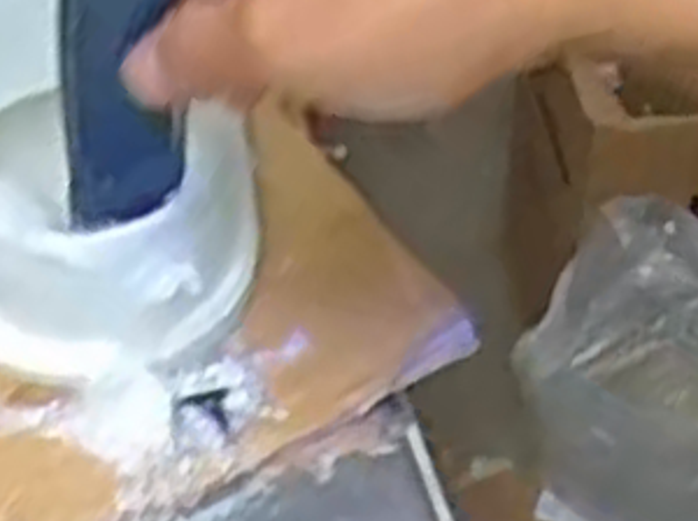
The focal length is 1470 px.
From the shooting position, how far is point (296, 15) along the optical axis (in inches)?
12.97

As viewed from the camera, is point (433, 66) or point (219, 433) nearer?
point (433, 66)

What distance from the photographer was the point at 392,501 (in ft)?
1.44

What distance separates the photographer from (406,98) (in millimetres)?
339

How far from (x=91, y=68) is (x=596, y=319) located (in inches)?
26.68

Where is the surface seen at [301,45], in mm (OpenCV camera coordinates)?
(-11, -49, 333)

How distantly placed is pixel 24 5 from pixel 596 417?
670mm

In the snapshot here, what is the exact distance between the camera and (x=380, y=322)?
18.67 inches

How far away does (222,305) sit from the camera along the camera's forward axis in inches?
18.40

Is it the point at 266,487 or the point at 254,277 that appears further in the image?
the point at 254,277

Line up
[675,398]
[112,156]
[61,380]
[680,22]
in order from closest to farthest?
[680,22] → [112,156] → [61,380] → [675,398]

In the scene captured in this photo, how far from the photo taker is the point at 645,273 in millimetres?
997

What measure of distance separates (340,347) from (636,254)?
1.901 feet

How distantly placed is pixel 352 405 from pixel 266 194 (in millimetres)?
94

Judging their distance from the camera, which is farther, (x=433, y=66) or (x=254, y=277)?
(x=254, y=277)

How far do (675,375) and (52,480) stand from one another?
0.64 metres

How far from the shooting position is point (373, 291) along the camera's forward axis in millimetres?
485

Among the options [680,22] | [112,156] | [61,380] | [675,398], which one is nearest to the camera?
[680,22]

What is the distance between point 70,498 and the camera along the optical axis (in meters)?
0.43

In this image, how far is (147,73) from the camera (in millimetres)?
372

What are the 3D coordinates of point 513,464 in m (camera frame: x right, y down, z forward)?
(0.145, 0.180, 1.307)

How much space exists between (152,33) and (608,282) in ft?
2.21

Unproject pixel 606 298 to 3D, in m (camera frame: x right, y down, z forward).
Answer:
(0.176, 0.027, 1.004)
